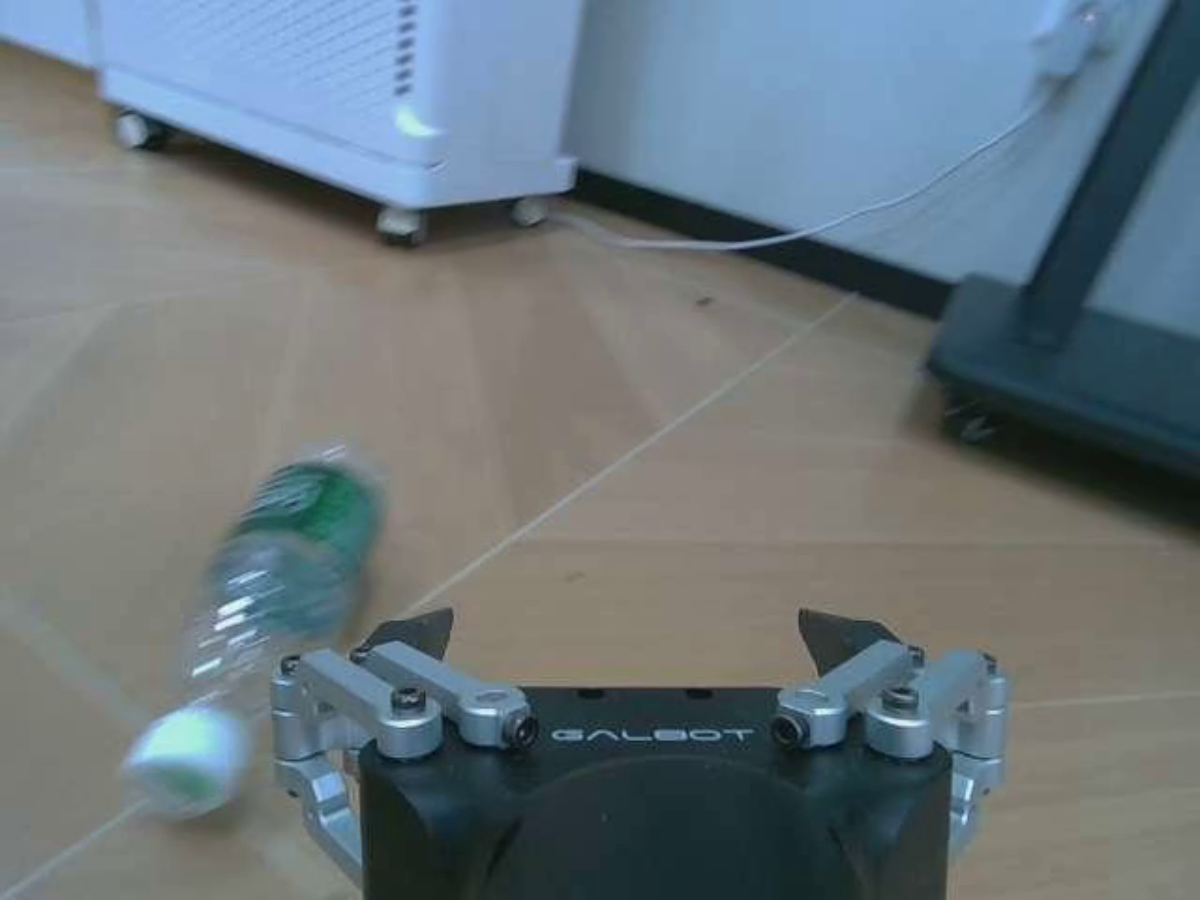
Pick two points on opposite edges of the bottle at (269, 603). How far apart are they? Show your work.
True size ~ 16.3 cm
Edges: (146, 797), (359, 464)
Apparent size = sqrt((359 - 146)**2 + (797 - 464)**2) = 395 px
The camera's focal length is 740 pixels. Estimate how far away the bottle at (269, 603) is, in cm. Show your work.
Distance from the camera = focal length * true size / apparent size = 740 * 16.3 / 395 = 30.5 cm
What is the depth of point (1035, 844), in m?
0.31
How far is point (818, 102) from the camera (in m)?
1.01
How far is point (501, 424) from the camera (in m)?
0.54
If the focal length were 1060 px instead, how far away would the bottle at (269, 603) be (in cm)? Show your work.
Distance from the camera = focal length * true size / apparent size = 1060 * 16.3 / 395 = 43.7 cm
